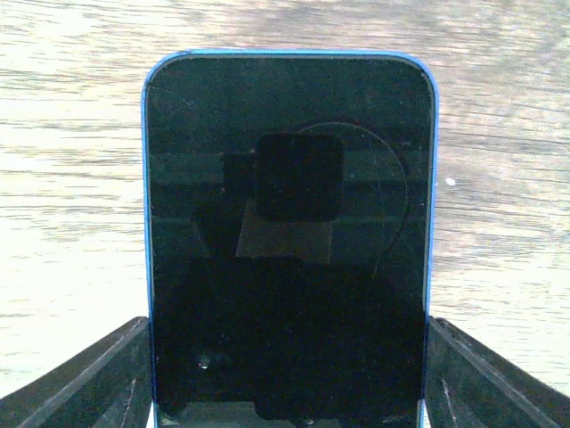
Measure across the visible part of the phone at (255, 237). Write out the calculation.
True size: about 7.1 cm
Endpoints: (146, 237), (431, 239)
Size in pixels = sqrt((431 - 146)^2 + (239 - 237)^2) = 285 px
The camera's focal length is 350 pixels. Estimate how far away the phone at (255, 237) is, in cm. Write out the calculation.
Depth = focal length * true size / size in pixels = 350 * 7.1 / 285 = 8.7 cm
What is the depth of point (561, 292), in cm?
14.6
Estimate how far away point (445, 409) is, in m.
0.080
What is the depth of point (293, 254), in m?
0.086
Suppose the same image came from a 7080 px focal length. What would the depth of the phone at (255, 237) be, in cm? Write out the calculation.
Depth = focal length * true size / size in pixels = 7080 * 7.1 / 285 = 176.4 cm
